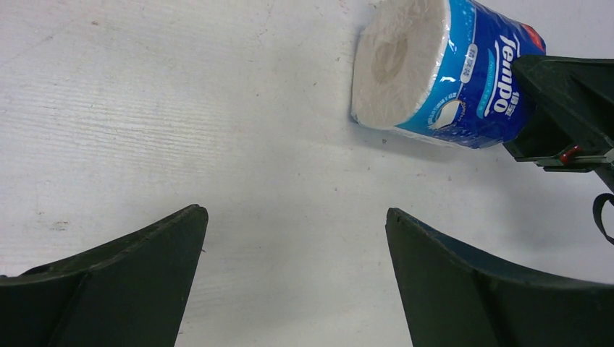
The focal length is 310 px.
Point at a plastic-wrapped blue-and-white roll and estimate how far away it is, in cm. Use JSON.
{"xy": [438, 90], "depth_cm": 19.8}
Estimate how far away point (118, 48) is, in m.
0.206
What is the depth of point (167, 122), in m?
0.218
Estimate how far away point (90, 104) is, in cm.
19.9
